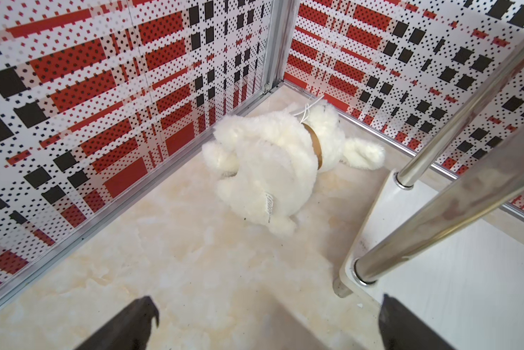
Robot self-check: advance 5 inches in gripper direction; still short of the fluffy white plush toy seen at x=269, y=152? yes
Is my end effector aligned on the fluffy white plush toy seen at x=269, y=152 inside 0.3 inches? no
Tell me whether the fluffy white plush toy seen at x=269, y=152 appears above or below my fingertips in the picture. above
